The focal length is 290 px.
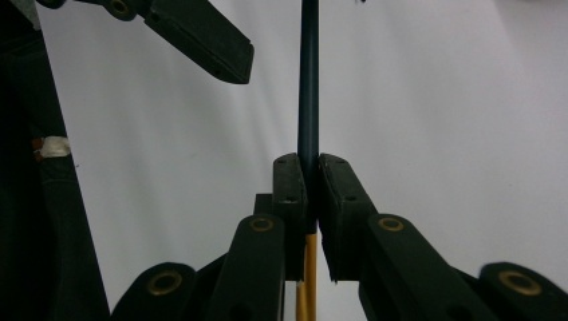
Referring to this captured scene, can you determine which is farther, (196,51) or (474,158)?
(474,158)

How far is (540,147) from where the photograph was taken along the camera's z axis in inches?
7.61

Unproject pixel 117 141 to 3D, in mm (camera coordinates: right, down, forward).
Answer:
(-105, -12, 183)

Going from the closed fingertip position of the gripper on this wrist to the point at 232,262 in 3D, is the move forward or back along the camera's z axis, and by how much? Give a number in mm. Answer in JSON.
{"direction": "back", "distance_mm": 56}

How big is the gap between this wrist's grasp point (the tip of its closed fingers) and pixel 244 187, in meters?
0.079

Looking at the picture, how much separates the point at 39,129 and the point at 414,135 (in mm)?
255

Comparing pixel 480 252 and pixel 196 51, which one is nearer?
pixel 196 51

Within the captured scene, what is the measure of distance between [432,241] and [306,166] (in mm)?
138

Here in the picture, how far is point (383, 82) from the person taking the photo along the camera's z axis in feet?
0.637

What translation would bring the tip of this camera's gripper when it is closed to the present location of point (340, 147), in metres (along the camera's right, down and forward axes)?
(0.028, -0.015, 0.076)

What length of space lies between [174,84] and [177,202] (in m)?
0.076

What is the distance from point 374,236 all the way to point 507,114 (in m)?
0.191

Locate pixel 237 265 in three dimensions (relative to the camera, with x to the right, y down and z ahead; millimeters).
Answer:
(-9, 20, 56)

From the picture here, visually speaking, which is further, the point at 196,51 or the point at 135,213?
the point at 135,213

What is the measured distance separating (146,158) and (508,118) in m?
0.239

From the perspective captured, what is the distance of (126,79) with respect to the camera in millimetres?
187

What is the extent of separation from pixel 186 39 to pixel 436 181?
168mm

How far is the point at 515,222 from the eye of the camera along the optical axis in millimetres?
187

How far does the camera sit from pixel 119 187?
17.9 centimetres

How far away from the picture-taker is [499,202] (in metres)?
0.188

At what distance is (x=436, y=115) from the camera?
7.59 inches

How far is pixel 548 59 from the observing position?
0.658 feet

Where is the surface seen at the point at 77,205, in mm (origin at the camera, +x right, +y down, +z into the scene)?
(-137, 30, 192)

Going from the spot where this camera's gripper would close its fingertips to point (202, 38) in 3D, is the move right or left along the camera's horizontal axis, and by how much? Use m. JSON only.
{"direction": "left", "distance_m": 0.037}

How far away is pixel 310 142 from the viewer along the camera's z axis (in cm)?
8.6
